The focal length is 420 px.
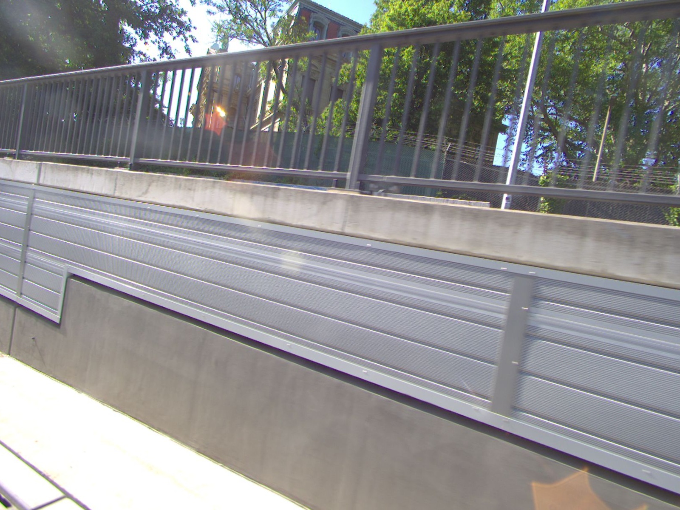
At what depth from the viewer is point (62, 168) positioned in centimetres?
432

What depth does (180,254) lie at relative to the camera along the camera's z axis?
3228 millimetres

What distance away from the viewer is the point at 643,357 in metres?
1.71

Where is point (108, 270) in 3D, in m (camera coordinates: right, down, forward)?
(-2.04, 0.13, 3.70)

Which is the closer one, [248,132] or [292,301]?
[292,301]

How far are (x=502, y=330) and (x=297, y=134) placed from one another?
1.87 metres

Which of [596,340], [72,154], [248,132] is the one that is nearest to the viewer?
[596,340]

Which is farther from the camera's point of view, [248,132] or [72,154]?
[72,154]

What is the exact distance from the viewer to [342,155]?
108 inches

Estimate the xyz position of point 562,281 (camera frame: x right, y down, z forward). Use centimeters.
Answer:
(101, 12, 191)

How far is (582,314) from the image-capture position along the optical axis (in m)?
1.85

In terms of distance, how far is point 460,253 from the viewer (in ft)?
7.22

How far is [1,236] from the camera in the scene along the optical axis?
15.9 feet

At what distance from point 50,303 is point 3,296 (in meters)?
1.08

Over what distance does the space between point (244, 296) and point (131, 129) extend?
2228 mm

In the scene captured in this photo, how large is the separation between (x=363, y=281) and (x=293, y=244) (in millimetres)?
557

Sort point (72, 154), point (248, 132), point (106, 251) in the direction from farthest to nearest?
point (72, 154) → point (106, 251) → point (248, 132)

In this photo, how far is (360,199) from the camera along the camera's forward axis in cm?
251

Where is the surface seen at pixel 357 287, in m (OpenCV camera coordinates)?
(0.10, 0.18, 2.41)

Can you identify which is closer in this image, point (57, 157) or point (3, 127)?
point (57, 157)

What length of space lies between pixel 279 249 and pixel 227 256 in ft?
1.52

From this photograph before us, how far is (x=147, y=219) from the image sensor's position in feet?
11.4

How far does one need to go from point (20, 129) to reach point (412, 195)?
875cm
